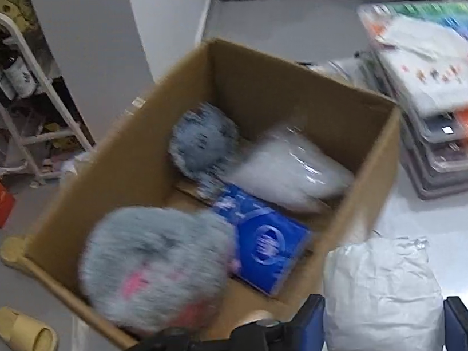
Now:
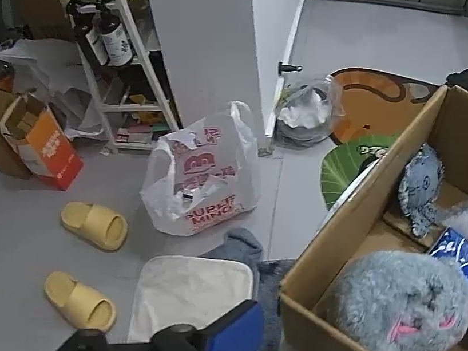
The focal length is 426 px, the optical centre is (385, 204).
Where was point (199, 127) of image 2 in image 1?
hidden
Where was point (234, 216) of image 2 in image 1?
hidden
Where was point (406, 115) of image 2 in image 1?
hidden
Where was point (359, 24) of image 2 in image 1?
[266, 20]
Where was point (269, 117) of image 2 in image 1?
hidden
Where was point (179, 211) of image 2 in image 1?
hidden
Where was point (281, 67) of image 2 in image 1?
hidden
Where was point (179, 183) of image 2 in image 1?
hidden
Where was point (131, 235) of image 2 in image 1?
hidden
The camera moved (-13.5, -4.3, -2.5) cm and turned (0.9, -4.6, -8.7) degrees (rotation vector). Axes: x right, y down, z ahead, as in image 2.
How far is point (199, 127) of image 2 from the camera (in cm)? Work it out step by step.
In image 1: hidden, so can't triangulate
Depth by eye ≈ 96.2 cm
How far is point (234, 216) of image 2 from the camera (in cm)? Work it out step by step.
In image 1: hidden, so can't triangulate
Depth by eye ≈ 111.9 cm
